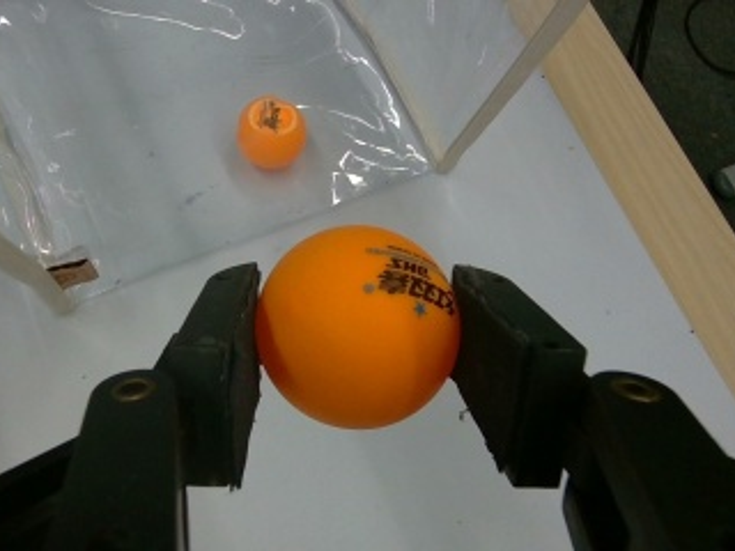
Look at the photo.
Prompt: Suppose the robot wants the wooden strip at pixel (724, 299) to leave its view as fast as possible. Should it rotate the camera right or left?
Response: left

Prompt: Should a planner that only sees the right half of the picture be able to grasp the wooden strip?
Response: yes

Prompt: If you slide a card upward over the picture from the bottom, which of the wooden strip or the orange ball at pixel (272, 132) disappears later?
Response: the orange ball

